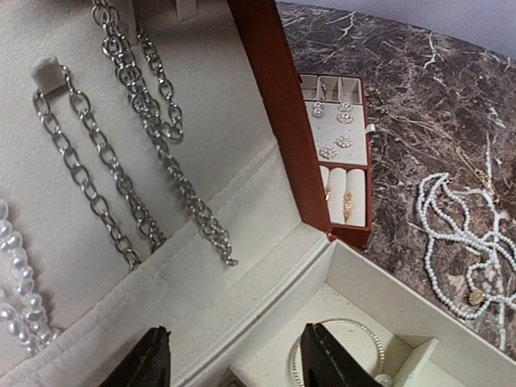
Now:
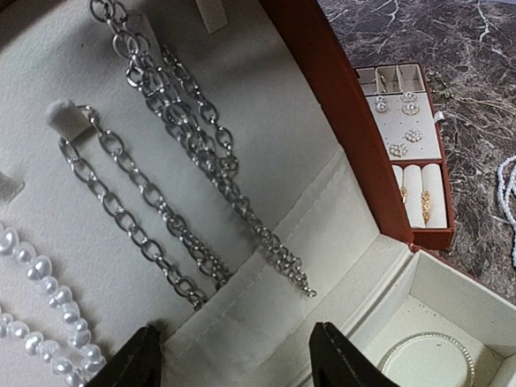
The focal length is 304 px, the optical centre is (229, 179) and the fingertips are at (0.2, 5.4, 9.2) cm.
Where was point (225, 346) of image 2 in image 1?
[155, 307]
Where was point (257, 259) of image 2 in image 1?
[190, 227]
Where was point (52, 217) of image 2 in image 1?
[14, 164]
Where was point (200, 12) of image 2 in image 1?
[175, 2]
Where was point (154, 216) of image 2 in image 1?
[105, 173]
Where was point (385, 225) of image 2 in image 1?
[307, 215]
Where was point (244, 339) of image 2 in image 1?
[173, 302]
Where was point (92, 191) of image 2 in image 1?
[54, 144]
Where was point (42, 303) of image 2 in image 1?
out of view
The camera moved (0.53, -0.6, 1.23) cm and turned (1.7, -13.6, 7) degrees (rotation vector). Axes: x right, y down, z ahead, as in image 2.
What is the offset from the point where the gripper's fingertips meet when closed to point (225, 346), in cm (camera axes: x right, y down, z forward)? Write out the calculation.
Same point in image 1: (155, 307)
Lens distortion: too large to triangulate
Estimated depth ≈ 10.3 cm
Right of the camera ≈ -0.1 cm
Down from the camera ≈ 6.3 cm
From the fingertips = (right, down, depth) - fingertips = (-0.1, 6.3, 10.3) - (0.2, 5.4, 9.2) = (-0.3, 0.9, 1.1) cm
Between the fingers? maybe
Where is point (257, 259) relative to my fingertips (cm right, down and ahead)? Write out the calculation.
Same point in image 1: (190, 227)
Lens distortion: small
Corrected for the turn = (190, 227) rotated by (-1.7, 13.6, -7) degrees = (269, 236)
Shift in y = 236 - 259 = -23 px
Pixels from centre = 236 - 179 = 57 px
Depth = (focal length * move down - pixels from centre * move ahead) / shift = (304 * (-0.6) - 57 * 1.23) / (-23) = (-182.4 - 70.11) / (-23) = -252.51 / (-23) = 11.0 cm
Right of the camera = (x - centre x) * depth / focal length = (257 - 229) * 11.0 / 304 = 1.0 cm
Down from the camera = (y - centre y) * depth / focal length = (259 - 179) * 11.0 / 304 = 2.9 cm
From the fingertips = (right, down, depth) - fingertips = (1.0, 2.9, 11.0) - (0.2, 5.4, 9.2) = (0.8, -2.5, 1.8) cm
Between the fingers? no
